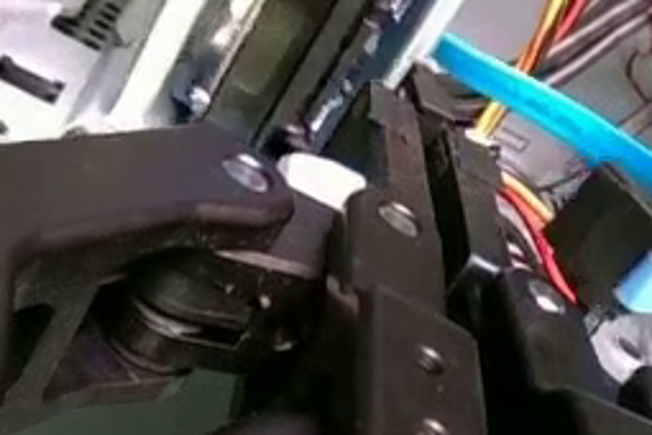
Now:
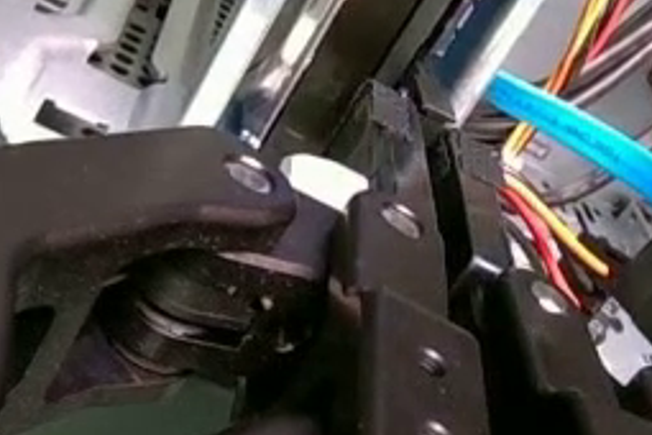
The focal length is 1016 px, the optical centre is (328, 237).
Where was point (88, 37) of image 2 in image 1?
[51, 1]
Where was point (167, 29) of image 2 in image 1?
[135, 3]
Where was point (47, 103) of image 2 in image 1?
[4, 59]
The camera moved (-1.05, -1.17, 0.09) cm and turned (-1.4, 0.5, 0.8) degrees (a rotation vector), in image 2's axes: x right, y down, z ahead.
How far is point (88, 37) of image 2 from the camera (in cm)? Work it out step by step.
Same point in image 1: (51, 1)
Lens distortion: small
Without the rotation = (51, 1) rotated by (1.4, -0.5, -0.8) degrees = (36, -22)
Shift in y = -22 - 37 = -59 px
Pixels from centre = -22 - 237 = -259 px
Depth = (focal length * move down - pixels from centre * move ahead) / shift = (1016 * (-1.17) - (-259) * 0.09) / (-59) = (-1188.72 - (-23.31)) / (-59) = -1165.41 / (-59) = 19.8 cm
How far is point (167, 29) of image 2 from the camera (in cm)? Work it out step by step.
Same point in image 1: (135, 3)
Lens distortion: small
Without the rotation = (135, 3) rotated by (1.4, -0.5, -0.8) degrees = (121, -21)
Shift in y = -21 - 29 = -50 px
Pixels from centre = -21 - 237 = -258 px
Depth = (focal length * move down - pixels from centre * move ahead) / shift = (1016 * (-1.17) - (-258) * 0.09) / (-50) = (-1188.72 - (-23.22)) / (-50) = -1165.5 / (-50) = 23.3 cm
